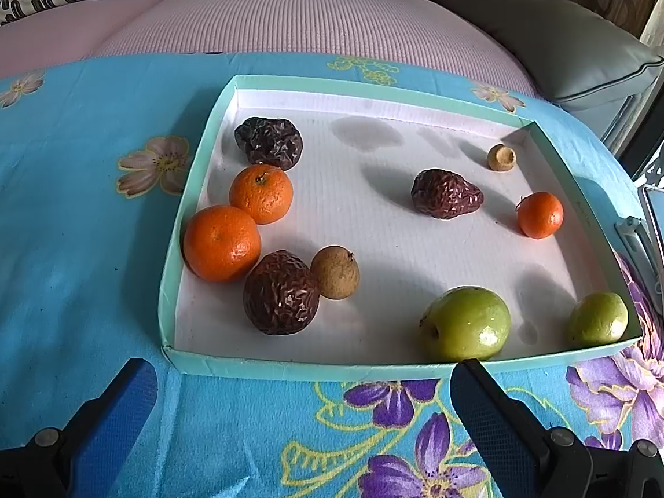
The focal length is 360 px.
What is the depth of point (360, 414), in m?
0.15
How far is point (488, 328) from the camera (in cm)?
14.5
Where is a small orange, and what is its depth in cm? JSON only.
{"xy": [540, 214], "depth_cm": 20.4}
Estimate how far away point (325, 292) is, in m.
0.17
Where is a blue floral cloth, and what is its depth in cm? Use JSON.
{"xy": [30, 233], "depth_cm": 19.6}
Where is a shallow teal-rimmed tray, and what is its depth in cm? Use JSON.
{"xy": [210, 135], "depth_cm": 22.4}
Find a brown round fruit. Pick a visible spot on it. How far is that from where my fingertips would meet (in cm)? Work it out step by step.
Where the fingertips would meet: pixel (303, 359), depth ~ 12.9 cm
Brown round fruit: pixel (334, 272), depth ~ 17.0 cm
Forward = object depth - fingertip depth = 17.0 - 12.9 = 4.1 cm
Right of the fingertips ~ 1.5 cm
Down from the fingertips ~ -3.1 cm
Distance = sqrt(forward**2 + right**2 + down**2) = sqrt(4.1**2 + 1.5**2 + (-3.1)**2) = 5.4 cm
